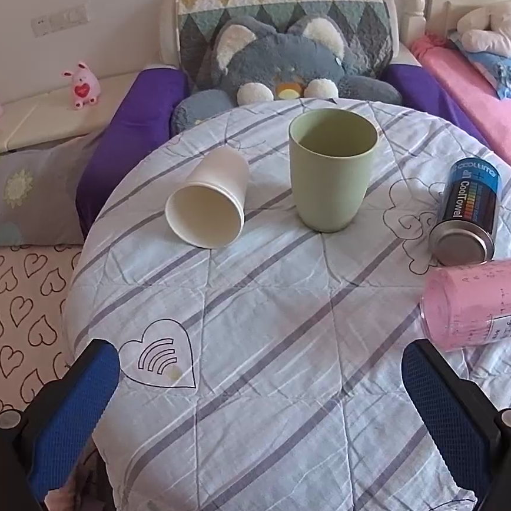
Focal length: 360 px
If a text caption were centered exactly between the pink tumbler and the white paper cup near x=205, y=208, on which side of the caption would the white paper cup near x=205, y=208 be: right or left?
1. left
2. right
1
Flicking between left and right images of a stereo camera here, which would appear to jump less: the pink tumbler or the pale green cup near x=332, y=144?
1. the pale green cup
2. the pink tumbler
1
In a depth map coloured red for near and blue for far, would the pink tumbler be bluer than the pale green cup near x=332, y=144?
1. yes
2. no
2
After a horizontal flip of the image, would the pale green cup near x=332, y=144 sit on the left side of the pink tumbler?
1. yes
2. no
2
